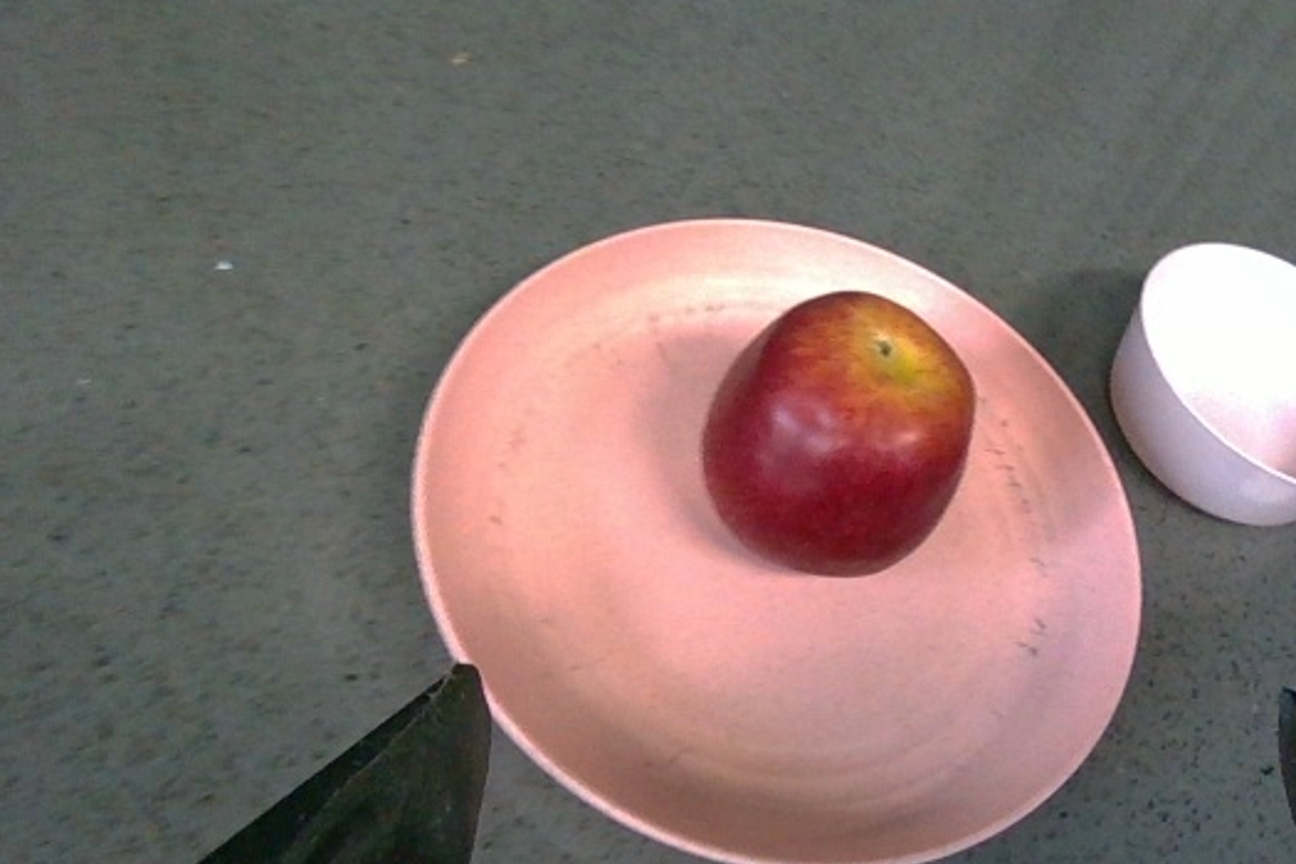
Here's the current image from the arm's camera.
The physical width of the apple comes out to 7.3 centimeters.
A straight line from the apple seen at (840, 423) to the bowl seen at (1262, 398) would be 24.7 centimeters long.
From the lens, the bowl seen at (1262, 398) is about 41.7 centimeters away.
